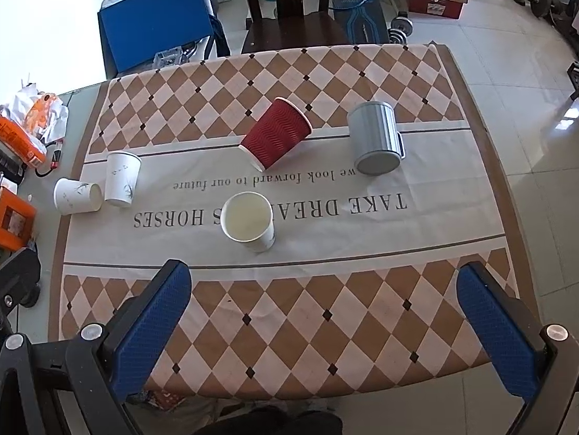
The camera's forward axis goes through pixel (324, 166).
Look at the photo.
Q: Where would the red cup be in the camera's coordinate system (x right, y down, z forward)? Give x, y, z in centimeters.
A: (-6.5, -7.4, 52.9)
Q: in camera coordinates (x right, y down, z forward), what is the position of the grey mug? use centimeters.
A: (8.1, -6.5, 51.4)
